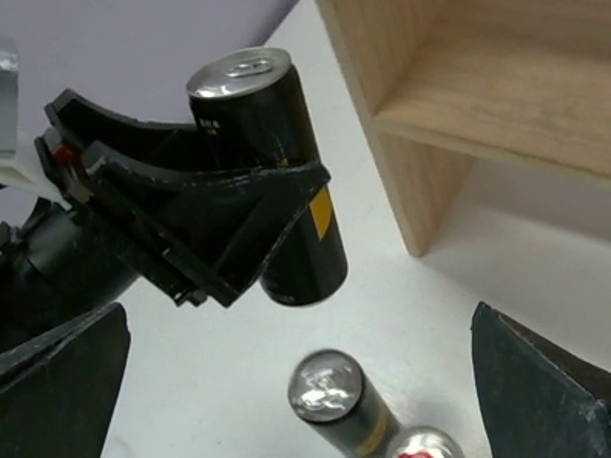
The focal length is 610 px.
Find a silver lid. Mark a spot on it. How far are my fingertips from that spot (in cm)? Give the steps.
Where the fingertips would meet: pixel (296, 323), depth ~ 14.9 cm
Silver lid: pixel (249, 70), depth ~ 29.9 cm
Forward = object depth - fingertip depth = 29.9 - 14.9 = 15.0 cm
Right of the fingertips ~ -2.9 cm
Down from the fingertips ~ -10.7 cm
Distance = sqrt(forward**2 + right**2 + down**2) = sqrt(15.0**2 + (-2.9)**2 + (-10.7)**2) = 18.7 cm
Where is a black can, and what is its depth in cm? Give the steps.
Pixel: (330, 390)
Opposite edges: (322, 434), (368, 377)
Apparent size = sqrt((368 - 322)**2 + (434 - 377)**2) = 73 px
Physical size ~ 5.1 cm
Depth = focal length * physical size / apparent size = 610 * 5.1 / 73 = 42.6 cm
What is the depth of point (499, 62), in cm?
44.5
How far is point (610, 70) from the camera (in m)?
0.41
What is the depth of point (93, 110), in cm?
30.9
